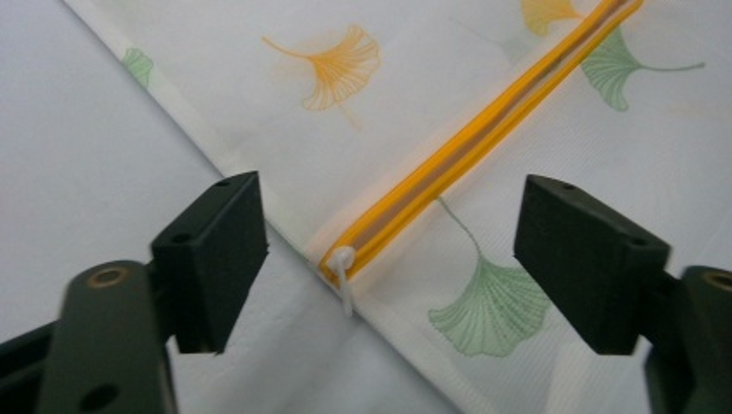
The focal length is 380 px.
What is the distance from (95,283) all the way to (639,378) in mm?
166

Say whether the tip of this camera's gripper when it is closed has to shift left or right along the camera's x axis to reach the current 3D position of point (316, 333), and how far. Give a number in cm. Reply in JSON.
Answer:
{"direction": "left", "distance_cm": 2.8}

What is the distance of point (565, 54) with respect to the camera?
0.625 feet

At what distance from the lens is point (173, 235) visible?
0.242 feet

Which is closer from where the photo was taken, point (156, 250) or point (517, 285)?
point (156, 250)

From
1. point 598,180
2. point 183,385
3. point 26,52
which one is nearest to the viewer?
point 183,385

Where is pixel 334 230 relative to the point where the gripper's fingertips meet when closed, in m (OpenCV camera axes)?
(-0.023, 0.007, 0.039)

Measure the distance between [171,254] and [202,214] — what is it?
0.012 metres

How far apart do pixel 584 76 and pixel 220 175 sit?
0.180m

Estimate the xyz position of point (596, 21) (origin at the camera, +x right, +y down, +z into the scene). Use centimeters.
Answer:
(12.3, -9.9, 19.8)

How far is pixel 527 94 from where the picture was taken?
0.593 ft

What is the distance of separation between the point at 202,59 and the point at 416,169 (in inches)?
4.74

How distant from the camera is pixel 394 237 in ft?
0.490

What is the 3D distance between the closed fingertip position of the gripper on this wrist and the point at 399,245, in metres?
0.039

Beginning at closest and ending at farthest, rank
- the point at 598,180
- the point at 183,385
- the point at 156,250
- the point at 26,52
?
the point at 156,250 < the point at 183,385 < the point at 598,180 < the point at 26,52

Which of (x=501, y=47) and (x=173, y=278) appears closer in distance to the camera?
(x=173, y=278)

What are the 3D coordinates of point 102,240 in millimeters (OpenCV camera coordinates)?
(-104, 13, 147)

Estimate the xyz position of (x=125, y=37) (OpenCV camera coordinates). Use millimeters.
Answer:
(-124, -87, 190)

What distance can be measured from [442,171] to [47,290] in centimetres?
16.1

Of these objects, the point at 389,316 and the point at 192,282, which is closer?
the point at 192,282

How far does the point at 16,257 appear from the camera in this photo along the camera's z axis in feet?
0.472

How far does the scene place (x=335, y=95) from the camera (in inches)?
7.02

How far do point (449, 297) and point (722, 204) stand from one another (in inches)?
5.03

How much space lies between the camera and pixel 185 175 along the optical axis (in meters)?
0.160

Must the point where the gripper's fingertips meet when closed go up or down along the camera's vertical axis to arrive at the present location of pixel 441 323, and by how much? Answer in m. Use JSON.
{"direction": "down", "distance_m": 0.040}

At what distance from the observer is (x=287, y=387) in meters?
0.127

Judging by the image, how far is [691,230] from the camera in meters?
0.155
